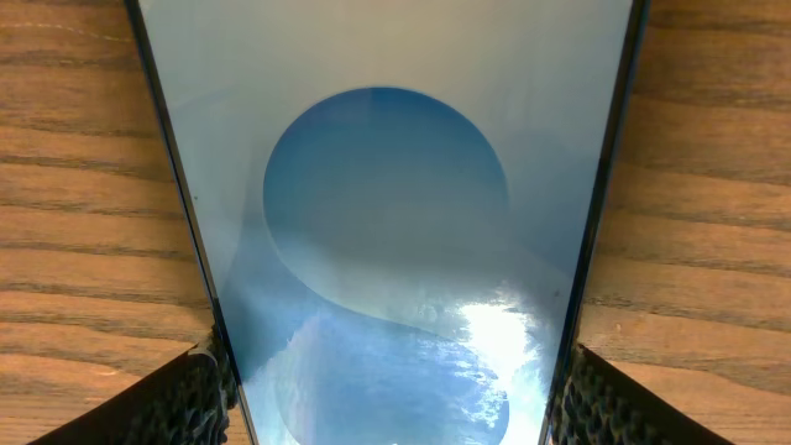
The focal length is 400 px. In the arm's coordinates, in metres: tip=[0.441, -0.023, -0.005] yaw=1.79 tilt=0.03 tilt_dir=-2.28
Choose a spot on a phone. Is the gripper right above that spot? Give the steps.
Phone: at (391, 129)
Where the gripper would land: (395, 365)
Gap right in the image ≈ -0.001 m
Gap up in the image ≈ 0.056 m
Image right, in the arm's axes = (cos(yaw), sin(yaw)) = (cos(1.79), sin(1.79)) = (-0.217, 0.976)
Image up, in the arm's axes = (-sin(yaw), cos(yaw)) = (-0.976, -0.217)
Move = gap right * image right + gap up * image up = -0.001 * (-0.217, 0.976) + 0.056 * (-0.976, -0.217) = (-0.054, -0.013) m
Target = tip + move = (0.441, -0.023) + (-0.054, -0.013) = (0.387, -0.036) m
Length of the move = sqrt((-0.054)^2 + (-0.013)^2) = 0.056 m
Lined up (within 0.02 m)? 0.056 >= 0.02, so no
